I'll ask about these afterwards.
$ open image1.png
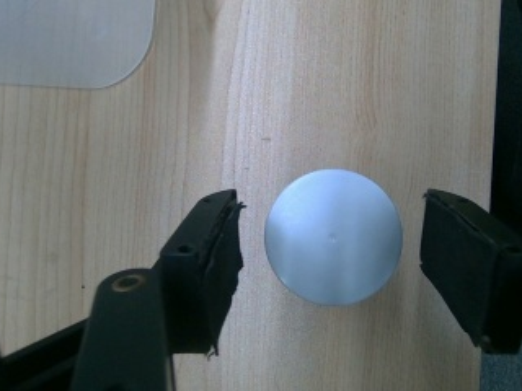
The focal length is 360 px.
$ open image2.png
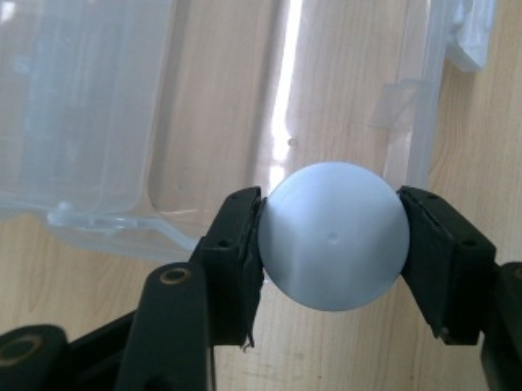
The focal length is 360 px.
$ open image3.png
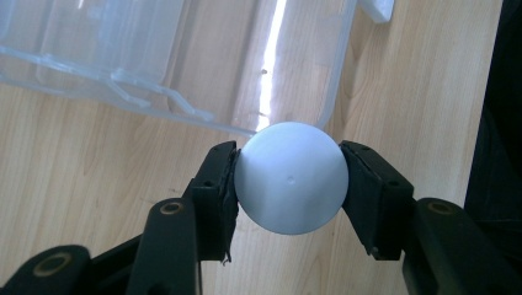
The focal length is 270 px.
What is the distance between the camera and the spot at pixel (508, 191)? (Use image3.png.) 34.6 centimeters
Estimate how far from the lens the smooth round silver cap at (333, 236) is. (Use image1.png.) 10.1 centimeters
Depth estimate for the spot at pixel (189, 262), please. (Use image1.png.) 7.0 centimeters
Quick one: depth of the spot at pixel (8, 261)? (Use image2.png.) 30.5 centimeters
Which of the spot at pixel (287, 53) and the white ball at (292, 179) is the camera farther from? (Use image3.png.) the spot at pixel (287, 53)
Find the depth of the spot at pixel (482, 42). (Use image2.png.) 17.9 centimeters
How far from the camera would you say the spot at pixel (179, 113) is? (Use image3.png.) 30.9 centimeters
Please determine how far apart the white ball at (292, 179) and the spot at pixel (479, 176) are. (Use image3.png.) 38.3 centimeters
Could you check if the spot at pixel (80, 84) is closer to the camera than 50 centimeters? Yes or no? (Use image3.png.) yes
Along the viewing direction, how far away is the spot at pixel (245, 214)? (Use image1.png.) 16.1 centimeters
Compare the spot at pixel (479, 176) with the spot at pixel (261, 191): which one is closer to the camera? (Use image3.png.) the spot at pixel (261, 191)
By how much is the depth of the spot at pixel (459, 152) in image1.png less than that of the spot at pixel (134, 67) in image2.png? 14.1 centimeters
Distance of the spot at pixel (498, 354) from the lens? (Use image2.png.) 6.1 centimeters
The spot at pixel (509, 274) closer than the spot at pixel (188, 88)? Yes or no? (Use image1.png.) yes
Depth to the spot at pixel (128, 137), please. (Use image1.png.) 17.1 centimeters
